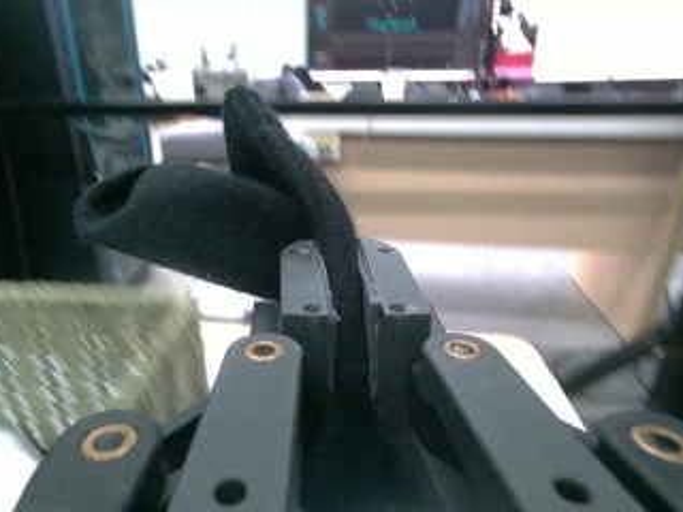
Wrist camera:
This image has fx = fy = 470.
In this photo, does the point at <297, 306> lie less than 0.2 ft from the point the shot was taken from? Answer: no
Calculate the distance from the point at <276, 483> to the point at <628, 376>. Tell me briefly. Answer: They're about 5.3 ft apart.
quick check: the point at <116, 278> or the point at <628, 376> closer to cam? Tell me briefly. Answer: The point at <628, 376>, it seems.
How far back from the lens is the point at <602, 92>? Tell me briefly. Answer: It's 5.4 ft away.
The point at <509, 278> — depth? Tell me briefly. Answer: Approximately 6.6 ft.
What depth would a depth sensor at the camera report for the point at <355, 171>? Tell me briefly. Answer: 4.7 ft, roughly.
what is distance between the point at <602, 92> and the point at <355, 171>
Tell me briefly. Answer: Approximately 3.0 ft.
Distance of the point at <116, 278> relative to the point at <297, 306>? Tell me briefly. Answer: My estimate is 5.7 ft.
